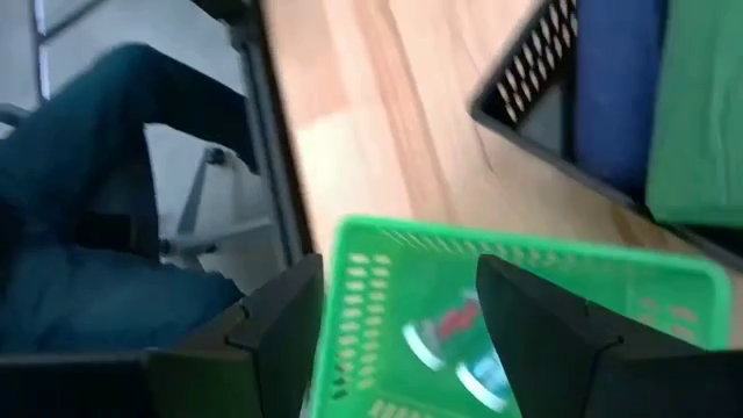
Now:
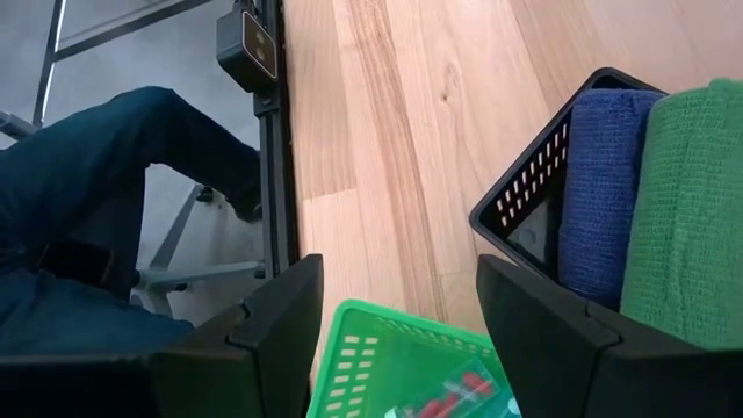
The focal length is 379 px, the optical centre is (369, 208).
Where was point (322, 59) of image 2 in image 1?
out of view
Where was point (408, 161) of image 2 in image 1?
[400, 67]
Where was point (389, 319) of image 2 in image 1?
[399, 232]
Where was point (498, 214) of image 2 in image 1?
[502, 101]
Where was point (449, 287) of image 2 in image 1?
[459, 194]
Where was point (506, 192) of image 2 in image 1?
[507, 73]
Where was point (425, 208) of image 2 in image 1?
[424, 115]
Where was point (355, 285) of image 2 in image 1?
[358, 203]
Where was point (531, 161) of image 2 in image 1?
[533, 33]
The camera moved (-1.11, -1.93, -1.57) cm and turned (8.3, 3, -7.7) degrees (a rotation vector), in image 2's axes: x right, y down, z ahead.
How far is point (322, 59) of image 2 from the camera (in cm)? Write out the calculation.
Same point in image 1: out of view, so can't triangulate
Estimated depth ≈ 32.7 cm
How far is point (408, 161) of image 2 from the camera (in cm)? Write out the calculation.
Same point in image 1: (400, 67)
Lens distortion: small
Without the rotation = (400, 67) rotated by (-8.3, -3, 7.7) degrees = (393, 131)
Disparity in y = 131 - 161 = -30 px
Pixels from centre = 131 - 208 = -77 px
Depth = (focal length × move down - pixels from centre × move ahead) / disparity = (379 × (-1.93) - (-77) × (-1.57)) / (-30) = (-731.47 - 120.89) / (-30) = -852.36 / (-30) = 28.4 cm
